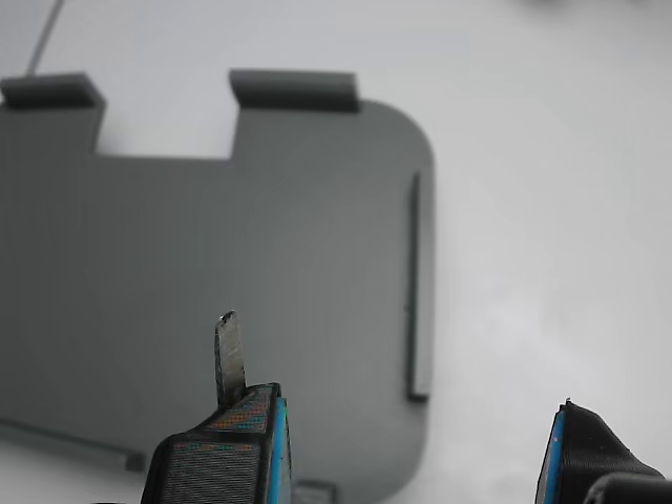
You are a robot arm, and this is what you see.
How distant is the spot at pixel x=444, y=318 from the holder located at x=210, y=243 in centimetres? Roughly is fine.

11 cm

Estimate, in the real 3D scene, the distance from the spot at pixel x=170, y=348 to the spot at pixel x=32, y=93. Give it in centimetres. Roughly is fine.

15 cm

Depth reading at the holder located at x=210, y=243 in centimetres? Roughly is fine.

28 cm

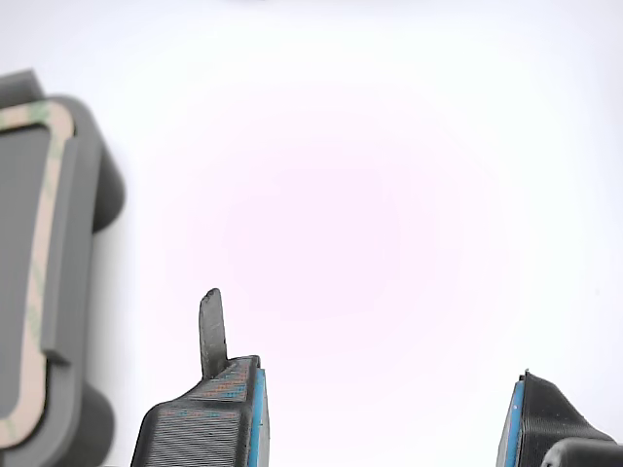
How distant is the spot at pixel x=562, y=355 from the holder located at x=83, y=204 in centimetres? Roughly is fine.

22 cm

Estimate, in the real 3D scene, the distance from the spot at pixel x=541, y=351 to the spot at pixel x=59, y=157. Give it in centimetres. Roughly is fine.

23 cm

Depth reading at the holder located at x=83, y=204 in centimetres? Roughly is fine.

26 cm

